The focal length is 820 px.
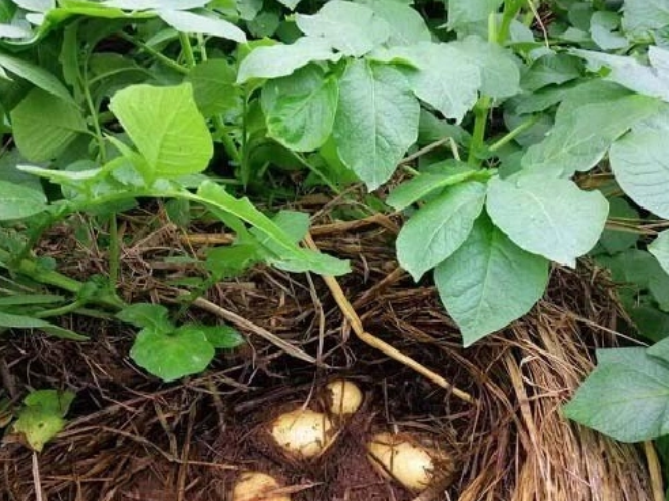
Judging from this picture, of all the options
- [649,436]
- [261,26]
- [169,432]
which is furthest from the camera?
[261,26]

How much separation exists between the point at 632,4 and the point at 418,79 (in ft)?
1.74

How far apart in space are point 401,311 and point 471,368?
0.12 meters

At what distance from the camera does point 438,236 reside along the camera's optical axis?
79 centimetres

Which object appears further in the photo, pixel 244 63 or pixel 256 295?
pixel 256 295

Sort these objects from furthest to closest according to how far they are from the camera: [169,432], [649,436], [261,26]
[261,26] → [169,432] → [649,436]

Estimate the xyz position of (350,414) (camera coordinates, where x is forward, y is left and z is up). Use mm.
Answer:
(1008, -19, -202)

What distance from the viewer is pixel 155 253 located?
1119 millimetres

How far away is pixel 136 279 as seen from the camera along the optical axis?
1061mm

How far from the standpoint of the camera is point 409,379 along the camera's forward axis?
103 centimetres

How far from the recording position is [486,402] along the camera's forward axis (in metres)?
0.96

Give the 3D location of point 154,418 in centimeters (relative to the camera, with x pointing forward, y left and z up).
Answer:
(98, 21, -20)

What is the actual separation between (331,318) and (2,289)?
39 centimetres

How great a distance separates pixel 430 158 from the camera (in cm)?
115

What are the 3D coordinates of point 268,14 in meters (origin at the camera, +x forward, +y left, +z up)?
(1.24, 0.10, 0.36)

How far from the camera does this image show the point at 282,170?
1.23 m

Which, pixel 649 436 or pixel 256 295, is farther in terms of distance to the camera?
pixel 256 295

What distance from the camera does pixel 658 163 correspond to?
0.84 meters

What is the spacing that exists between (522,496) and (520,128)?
468mm

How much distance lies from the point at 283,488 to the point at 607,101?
58 centimetres

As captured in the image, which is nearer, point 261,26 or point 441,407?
point 441,407

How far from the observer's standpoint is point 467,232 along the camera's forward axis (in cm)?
79

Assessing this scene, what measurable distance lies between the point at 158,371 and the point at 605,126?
0.53m
